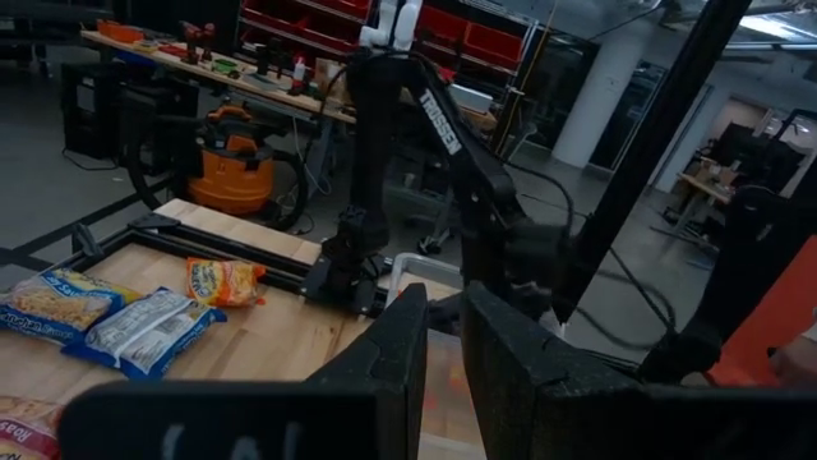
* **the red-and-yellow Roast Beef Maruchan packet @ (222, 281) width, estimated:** 97 mm.
